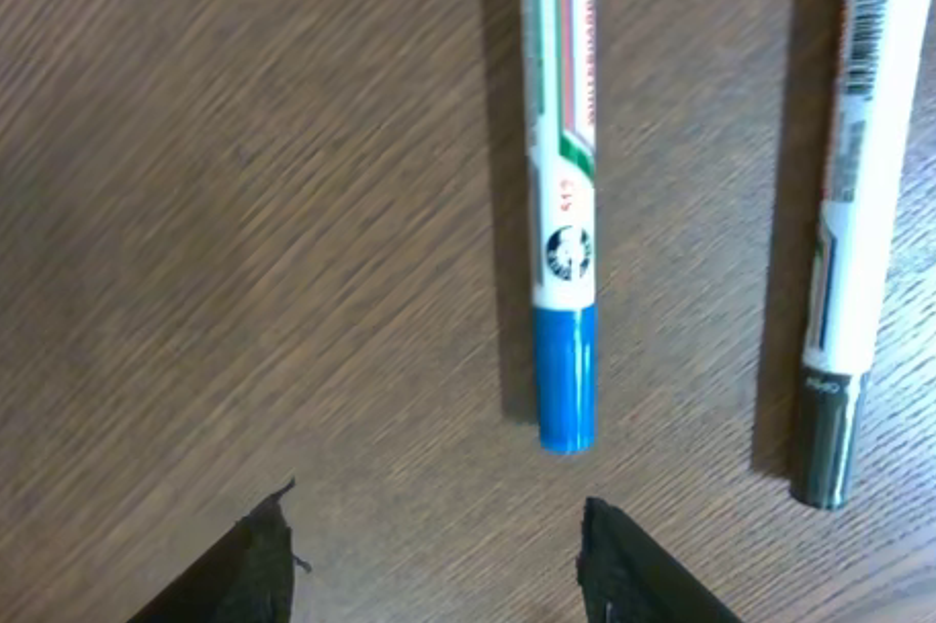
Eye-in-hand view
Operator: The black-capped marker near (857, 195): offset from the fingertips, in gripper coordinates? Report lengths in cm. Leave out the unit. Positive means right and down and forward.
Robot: (+10, -3, +8)
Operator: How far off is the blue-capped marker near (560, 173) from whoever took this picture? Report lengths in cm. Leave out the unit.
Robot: 15
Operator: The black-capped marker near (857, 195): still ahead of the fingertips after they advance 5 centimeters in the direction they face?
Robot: Yes
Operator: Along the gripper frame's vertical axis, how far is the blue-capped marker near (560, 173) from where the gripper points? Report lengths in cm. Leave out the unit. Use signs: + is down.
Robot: -3
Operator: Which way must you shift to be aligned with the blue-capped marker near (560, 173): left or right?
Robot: right
